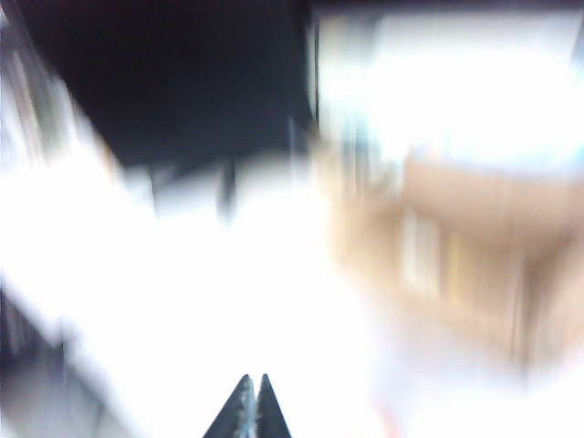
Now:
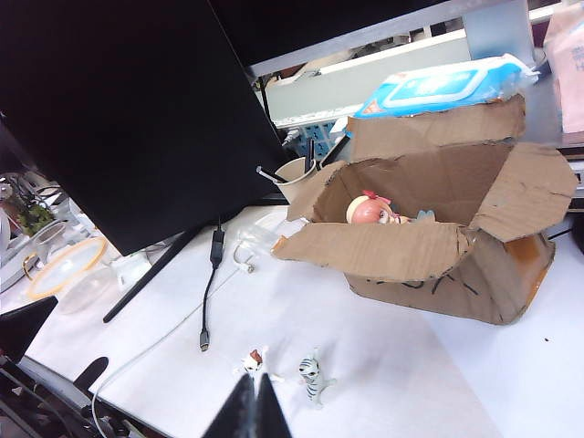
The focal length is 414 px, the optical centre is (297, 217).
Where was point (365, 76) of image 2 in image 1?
[439, 38]
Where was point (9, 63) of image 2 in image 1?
out of view
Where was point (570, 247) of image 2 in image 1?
out of view
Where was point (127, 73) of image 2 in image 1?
out of view
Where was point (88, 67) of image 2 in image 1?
out of view
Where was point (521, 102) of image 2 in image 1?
out of view
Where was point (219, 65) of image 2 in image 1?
out of view
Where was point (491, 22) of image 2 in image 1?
out of view
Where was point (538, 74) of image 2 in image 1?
out of view
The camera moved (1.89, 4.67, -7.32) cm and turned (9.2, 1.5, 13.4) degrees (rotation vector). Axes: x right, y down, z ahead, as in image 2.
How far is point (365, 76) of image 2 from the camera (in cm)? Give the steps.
Match in image 1: (439, 38)
Lens distortion: small
Corrected for the turn = (439, 38) rotated by (-9.2, -1.5, -13.4) degrees = (384, 88)
Parallax in x = 384 - 365 = 19 px
Pixels from centre = 384 - 297 = 87 px
Depth = (focal length * move right - pixels from centre * move ahead) / parallax = (414 * 1.89 - 87 * (-7.32)) / 19 = (782.46 - (-636.84)) / 19 = 1419.3 / 19 = 74.7 cm
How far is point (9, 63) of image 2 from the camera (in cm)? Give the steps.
Match in image 1: out of view, so can't triangulate
Depth ≈ 58.3 cm
